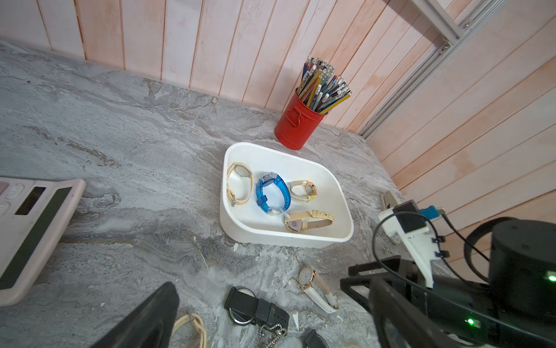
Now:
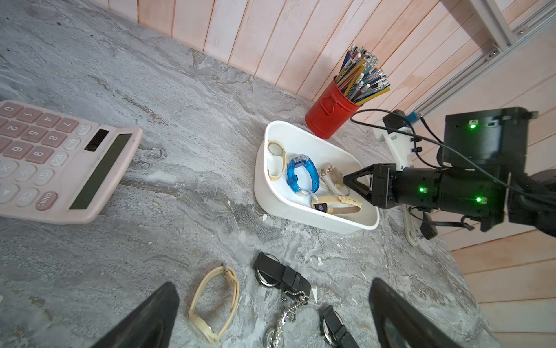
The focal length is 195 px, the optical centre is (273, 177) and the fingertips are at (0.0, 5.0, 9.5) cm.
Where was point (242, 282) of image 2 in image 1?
[213, 326]
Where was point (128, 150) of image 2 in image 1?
[66, 207]
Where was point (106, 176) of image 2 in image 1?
[39, 242]
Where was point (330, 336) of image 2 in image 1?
out of view
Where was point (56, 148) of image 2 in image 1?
out of view
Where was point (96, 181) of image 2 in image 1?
[27, 250]
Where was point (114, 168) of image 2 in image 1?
[49, 230]
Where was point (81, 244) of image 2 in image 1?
[16, 324]
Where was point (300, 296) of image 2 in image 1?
[276, 330]
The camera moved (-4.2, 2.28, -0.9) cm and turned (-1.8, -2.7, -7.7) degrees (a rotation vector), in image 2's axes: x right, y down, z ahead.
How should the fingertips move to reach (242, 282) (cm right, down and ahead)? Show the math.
Same point in image 1: (213, 326)
Lens distortion: small
With the camera's turn undone = (213, 326) rotated by (1.8, 2.7, 7.7) degrees = (206, 306)
Disparity in x = 206 - 242 = -36 px
Pixels from centre = 206 - 273 = -67 px
Depth = (focal length * move right - pixels from centre * move ahead) / disparity = (195 * (-4.2) - (-67) * (-0.9)) / (-36) = (-819 - 60.3) / (-36) = -879.3 / (-36) = 24.4 cm
Right of the camera ~ -3.9 cm
Down from the camera ~ 12.2 cm
From the fingertips = (right, down, depth) - fingertips = (-3.9, 12.2, 24.4) - (0.0, 5.0, 9.5) = (-3.9, 7.2, 14.9) cm
Between the fingers? no
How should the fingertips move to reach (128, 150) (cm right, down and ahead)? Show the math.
Same point in image 1: (66, 207)
Lens distortion: small
With the camera's turn undone = (66, 207) rotated by (1.8, 2.7, 7.7) degrees = (83, 174)
Disparity in x = 83 - 128 = -45 px
Pixels from centre = 83 - 273 = -190 px
Depth = (focal length * move right - pixels from centre * move ahead) / disparity = (195 * (-4.2) - (-190) * (-0.9)) / (-45) = (-819 - 171) / (-45) = -990 / (-45) = 22.0 cm
Right of the camera ~ -16.3 cm
Down from the camera ~ -2.9 cm
From the fingertips = (right, down, depth) - fingertips = (-16.3, -2.9, 22.0) - (0.0, 5.0, 9.5) = (-16.3, -7.9, 12.5) cm
Between the fingers? no
